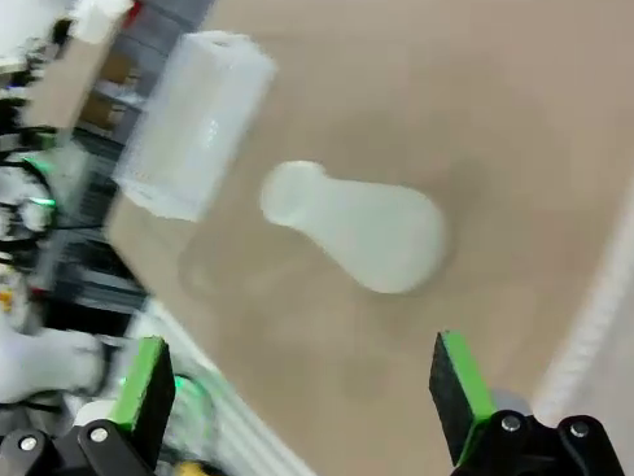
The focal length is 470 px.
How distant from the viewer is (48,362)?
68.4 cm

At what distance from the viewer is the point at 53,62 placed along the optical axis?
1.977 metres

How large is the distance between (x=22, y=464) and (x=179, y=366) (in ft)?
2.696

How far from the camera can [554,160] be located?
376 mm

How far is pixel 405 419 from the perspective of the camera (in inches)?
16.13

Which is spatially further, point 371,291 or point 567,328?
point 371,291

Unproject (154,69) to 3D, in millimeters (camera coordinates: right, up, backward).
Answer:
(-1155, 1208, -3094)

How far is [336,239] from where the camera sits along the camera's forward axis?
35.2 centimetres

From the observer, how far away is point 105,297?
197.8 cm

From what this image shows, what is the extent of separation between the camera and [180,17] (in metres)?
3.167

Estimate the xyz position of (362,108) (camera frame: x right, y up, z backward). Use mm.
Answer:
(55, 152, -540)

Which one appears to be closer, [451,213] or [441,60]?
[451,213]

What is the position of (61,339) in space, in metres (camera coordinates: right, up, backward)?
(-0.445, -0.183, -0.732)

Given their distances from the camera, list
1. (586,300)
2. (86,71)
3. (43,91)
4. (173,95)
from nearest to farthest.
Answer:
1. (586,300)
2. (173,95)
3. (86,71)
4. (43,91)

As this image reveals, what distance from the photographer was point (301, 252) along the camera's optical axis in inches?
21.55

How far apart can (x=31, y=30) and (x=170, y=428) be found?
323.3 cm

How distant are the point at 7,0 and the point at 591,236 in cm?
369.0

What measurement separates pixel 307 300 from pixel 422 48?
314mm

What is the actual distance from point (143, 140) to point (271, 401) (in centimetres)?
50.3

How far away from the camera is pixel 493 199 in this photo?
1.343 ft

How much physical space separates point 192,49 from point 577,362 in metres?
0.734

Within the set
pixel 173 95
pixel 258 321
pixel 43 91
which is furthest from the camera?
pixel 43 91
